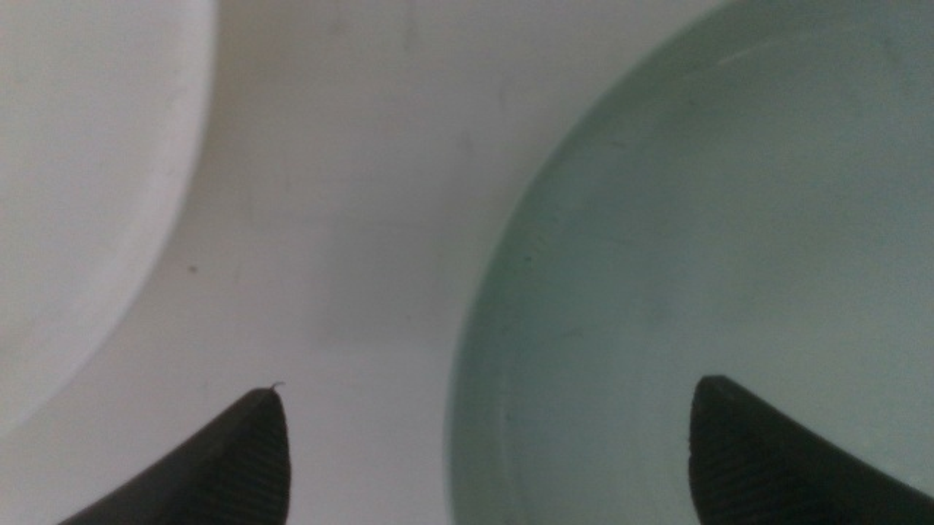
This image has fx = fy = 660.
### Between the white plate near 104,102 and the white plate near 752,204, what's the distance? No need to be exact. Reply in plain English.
About 0.14 metres, straight-line.

